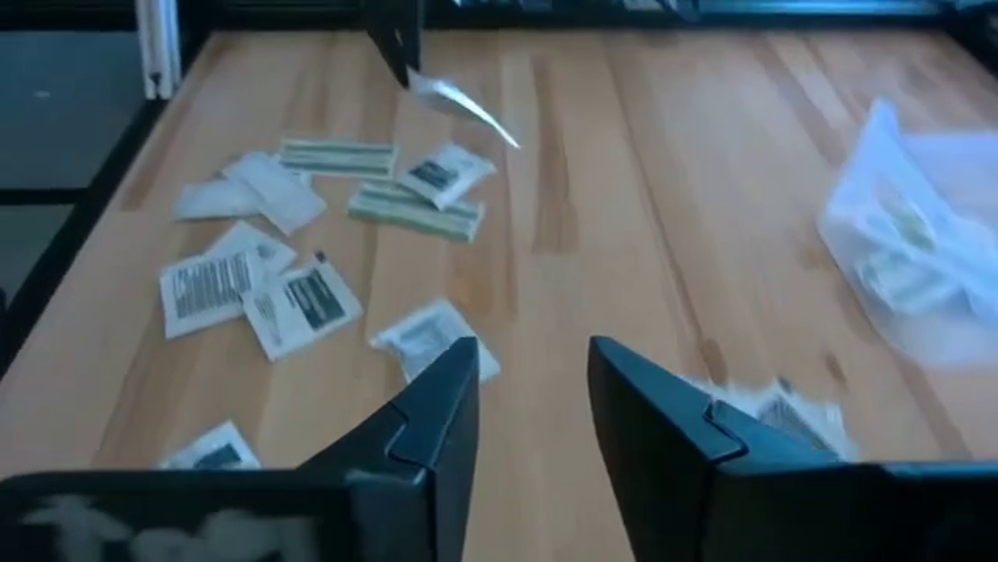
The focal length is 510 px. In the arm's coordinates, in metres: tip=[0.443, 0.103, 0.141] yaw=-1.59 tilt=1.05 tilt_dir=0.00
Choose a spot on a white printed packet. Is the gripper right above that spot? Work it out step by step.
White printed packet: at (424, 334)
Spot straight below the gripper: (532, 532)
Error right in the picture ~ -0.055 m
Error up in the picture ~ 0.099 m
Picture right, in the arm's axes = (cos(yaw), sin(yaw)) = (cos(-1.59), sin(-1.59)) = (-0.019, -1.000)
Picture up, in the arm's axes = (-sin(yaw), cos(yaw)) = (1.000, -0.019)
Move = error right * picture right + error up * picture up = -0.055 * (-0.019, -1.000) + 0.099 * (1.000, -0.019) = (0.100, 0.053) m
New position = tip + move = (0.443, 0.103) + (0.100, 0.053) = (0.543, 0.156) m
Distance to move = sqrt(0.100**2 + 0.053**2) = 0.113 m
Lined up (within 0.02 m)? 0.113 >= 0.02, so no
